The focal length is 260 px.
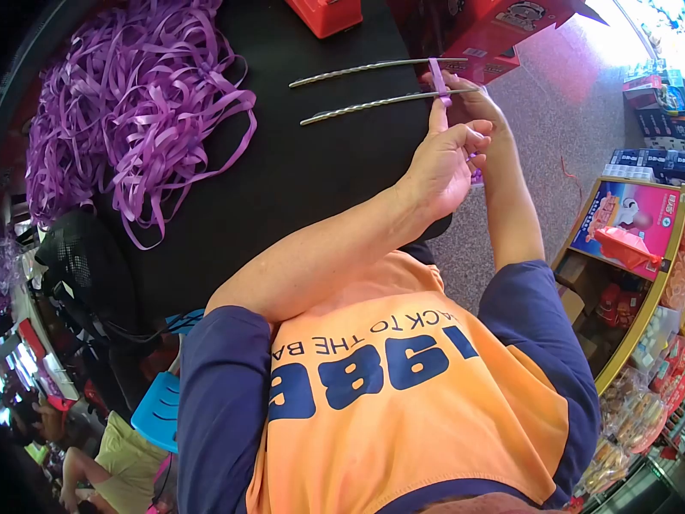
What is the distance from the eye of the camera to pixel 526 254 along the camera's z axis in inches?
12.14

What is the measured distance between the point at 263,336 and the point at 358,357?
3.74 inches

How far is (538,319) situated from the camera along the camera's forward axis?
21.3 centimetres

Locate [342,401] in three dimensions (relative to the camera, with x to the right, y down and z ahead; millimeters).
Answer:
(-2, 109, 178)

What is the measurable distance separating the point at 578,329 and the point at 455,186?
1.470 meters

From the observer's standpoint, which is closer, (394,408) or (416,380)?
(394,408)

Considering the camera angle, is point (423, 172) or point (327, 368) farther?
point (423, 172)

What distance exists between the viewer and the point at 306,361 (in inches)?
8.14

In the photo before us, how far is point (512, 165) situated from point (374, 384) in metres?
0.332

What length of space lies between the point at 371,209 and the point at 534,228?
0.249 m

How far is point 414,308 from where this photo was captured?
0.266m

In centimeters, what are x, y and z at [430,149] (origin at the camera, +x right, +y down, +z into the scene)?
(8.3, -10.4, 22.8)

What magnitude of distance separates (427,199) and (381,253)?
2.75 inches

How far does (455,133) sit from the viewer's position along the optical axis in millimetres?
218

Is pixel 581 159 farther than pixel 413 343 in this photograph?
Yes

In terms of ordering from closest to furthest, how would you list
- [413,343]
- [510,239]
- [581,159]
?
[413,343]
[510,239]
[581,159]

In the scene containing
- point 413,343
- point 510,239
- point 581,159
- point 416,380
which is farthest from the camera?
point 581,159

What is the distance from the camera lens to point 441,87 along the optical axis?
0.811 feet

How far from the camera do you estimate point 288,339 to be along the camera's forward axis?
0.232 m

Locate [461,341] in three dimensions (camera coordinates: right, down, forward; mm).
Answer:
(106, 77, 211)

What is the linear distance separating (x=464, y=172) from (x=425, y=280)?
19.6cm

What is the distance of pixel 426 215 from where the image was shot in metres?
0.247

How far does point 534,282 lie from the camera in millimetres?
257
